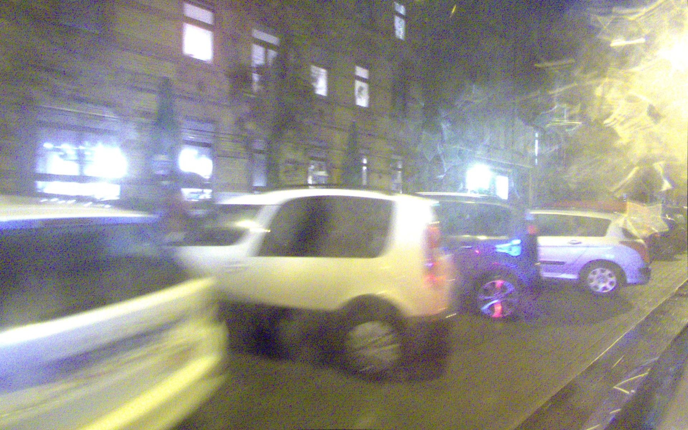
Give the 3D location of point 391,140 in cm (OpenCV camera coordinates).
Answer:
(248, -320, 1677)

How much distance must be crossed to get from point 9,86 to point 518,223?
7180 millimetres

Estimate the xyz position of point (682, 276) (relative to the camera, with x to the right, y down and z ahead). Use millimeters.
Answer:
(8214, 1513, 8509)

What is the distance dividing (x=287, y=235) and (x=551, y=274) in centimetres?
558

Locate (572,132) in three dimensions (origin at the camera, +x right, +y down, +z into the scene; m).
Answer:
(20.94, -6.77, 32.01)

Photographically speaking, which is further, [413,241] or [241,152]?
[241,152]

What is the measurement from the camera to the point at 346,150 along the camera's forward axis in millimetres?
12665

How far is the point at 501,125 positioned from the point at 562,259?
20.0m

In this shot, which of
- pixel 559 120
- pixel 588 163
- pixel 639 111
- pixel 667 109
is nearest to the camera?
pixel 588 163

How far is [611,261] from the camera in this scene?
20.6 feet

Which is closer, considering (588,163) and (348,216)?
(348,216)

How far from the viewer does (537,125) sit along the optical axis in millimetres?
26859

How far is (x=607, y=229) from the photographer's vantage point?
636cm

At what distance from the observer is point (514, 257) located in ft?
15.6

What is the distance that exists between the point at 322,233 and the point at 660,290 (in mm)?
7502

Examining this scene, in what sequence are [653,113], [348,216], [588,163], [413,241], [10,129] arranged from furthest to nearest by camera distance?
1. [653,113]
2. [588,163]
3. [10,129]
4. [348,216]
5. [413,241]

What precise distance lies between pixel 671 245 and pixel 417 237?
1380 cm

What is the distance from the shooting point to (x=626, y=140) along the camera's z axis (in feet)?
144

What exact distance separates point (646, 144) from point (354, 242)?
65.6 m

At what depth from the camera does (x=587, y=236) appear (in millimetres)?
6454

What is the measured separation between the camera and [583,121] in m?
34.3

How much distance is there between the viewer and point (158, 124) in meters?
8.55

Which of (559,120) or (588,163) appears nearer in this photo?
(588,163)
